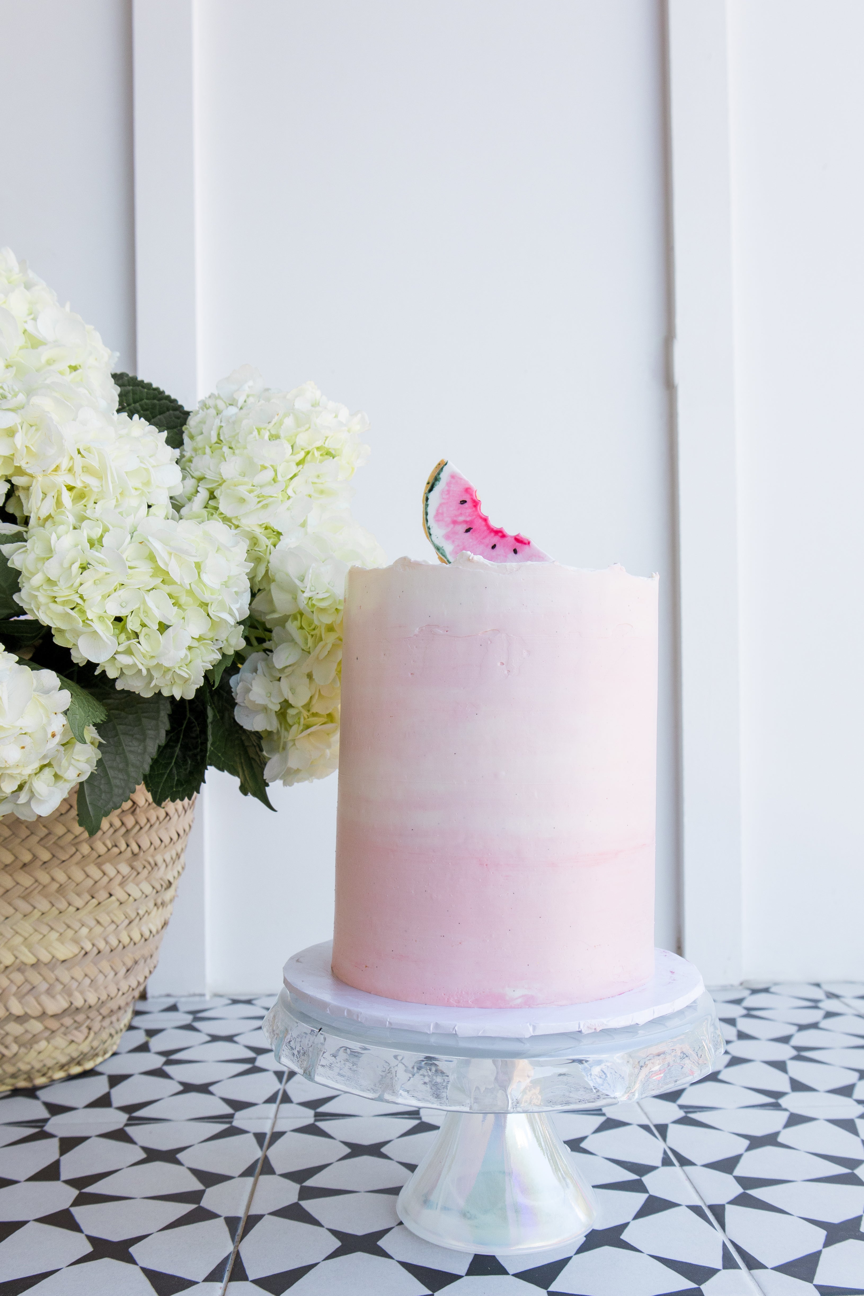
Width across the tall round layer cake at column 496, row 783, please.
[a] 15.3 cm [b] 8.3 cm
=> [a]
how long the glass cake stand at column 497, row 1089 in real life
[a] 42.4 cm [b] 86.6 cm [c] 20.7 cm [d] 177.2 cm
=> [c]
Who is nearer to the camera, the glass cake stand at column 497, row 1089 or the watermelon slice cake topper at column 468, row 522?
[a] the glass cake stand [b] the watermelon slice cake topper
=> [a]
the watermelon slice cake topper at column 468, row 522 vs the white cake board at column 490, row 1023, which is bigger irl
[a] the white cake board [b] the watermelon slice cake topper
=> [a]
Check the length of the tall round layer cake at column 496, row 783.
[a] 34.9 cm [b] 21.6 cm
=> [b]
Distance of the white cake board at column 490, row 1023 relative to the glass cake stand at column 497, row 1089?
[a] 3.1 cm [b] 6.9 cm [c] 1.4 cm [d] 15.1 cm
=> [a]
